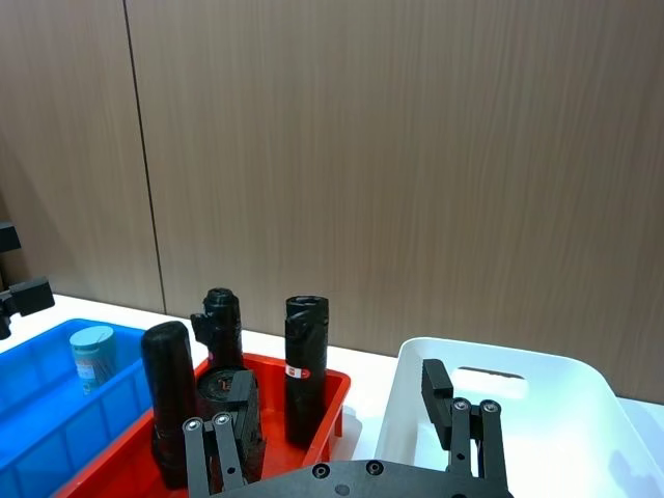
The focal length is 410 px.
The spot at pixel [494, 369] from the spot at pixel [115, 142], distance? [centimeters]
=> 65.7 centimetres
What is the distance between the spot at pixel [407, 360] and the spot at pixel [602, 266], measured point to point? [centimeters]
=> 27.4 centimetres
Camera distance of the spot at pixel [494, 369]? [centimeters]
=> 43.8 centimetres
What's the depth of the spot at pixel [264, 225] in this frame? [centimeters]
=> 63.1 centimetres
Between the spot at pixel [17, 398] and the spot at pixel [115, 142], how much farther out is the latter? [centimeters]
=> 17.0 centimetres
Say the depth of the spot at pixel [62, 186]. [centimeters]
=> 73.2 centimetres
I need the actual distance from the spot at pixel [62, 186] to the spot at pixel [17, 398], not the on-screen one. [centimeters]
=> 39.0 centimetres
